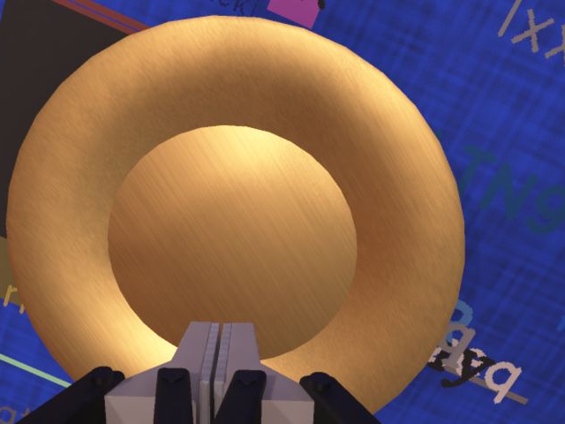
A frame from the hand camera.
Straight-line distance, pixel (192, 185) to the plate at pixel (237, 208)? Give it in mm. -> ~25 mm.
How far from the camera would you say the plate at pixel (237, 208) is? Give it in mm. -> ~254 mm.
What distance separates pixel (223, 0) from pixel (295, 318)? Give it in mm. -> ~163 mm.
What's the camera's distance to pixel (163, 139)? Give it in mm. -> ~245 mm.
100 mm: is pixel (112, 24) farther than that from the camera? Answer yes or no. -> Yes.
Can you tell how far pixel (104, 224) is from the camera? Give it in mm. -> ~258 mm.
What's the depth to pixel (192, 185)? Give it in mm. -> ~251 mm.
